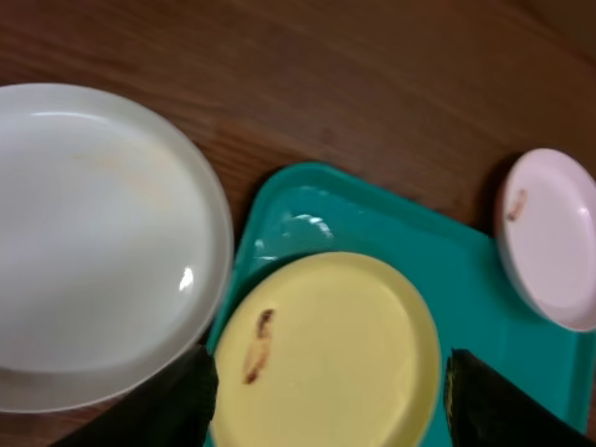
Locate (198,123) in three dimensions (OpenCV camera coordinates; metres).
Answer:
(-0.070, -0.070, 0.291)

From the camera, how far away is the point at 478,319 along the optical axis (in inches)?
14.70

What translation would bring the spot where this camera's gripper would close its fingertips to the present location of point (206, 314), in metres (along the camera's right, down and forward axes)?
(-0.066, 0.026, 0.175)

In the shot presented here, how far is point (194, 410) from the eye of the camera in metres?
0.083

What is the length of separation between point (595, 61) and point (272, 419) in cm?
54.7

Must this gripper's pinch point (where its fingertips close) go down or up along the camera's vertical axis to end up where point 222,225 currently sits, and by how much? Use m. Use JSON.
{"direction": "up", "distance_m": 0.033}

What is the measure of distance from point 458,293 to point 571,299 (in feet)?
0.505

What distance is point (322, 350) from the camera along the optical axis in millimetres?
310

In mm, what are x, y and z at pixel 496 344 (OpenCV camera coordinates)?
(195, 119, 380)

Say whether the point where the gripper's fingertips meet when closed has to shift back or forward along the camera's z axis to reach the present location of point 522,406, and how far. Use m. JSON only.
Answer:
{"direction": "back", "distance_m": 0.032}

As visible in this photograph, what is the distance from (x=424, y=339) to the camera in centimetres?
33.7

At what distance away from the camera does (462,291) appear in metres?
0.368

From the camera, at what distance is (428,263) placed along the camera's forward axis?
0.355 meters

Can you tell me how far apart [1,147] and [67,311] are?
104mm

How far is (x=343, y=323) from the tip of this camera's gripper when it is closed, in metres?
0.228

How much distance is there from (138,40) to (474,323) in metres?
0.364

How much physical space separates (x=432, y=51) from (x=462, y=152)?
100 mm

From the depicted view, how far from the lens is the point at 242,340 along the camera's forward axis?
0.940 ft

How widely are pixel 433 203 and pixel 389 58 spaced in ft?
0.446

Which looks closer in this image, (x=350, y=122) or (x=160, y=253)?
(x=160, y=253)

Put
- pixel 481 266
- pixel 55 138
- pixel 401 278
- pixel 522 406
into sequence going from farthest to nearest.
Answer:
1. pixel 481 266
2. pixel 401 278
3. pixel 55 138
4. pixel 522 406

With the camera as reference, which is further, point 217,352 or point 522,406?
point 217,352

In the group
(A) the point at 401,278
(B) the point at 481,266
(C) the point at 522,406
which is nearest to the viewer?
(C) the point at 522,406

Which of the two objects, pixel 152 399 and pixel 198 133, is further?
pixel 198 133

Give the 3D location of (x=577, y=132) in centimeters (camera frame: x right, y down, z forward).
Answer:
(33.1, -10.8, 44.9)

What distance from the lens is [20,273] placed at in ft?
0.817

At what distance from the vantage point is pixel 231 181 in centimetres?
29.8
